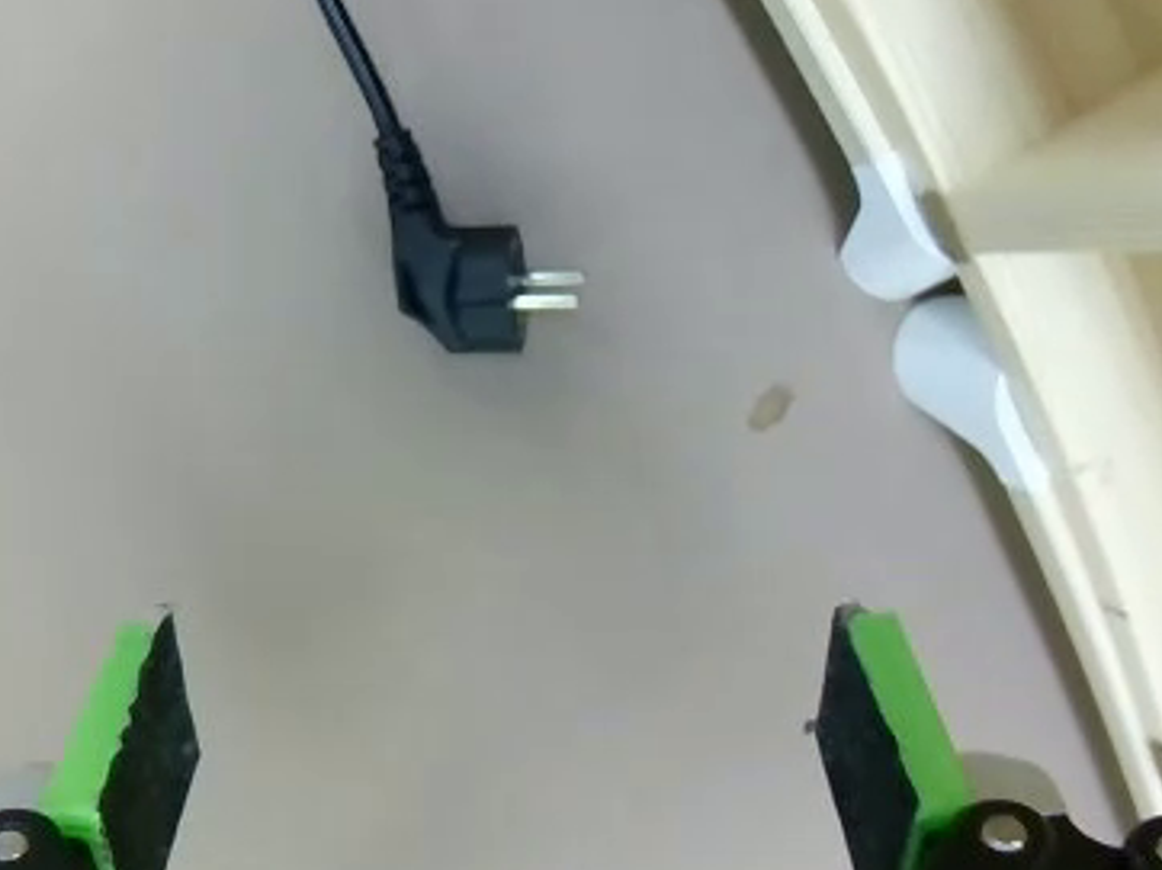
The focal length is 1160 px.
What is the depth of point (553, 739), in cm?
34.8
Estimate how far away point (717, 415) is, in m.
0.35
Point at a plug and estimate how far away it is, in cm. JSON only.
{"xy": [463, 284], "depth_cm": 31.7}
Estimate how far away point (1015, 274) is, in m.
0.28
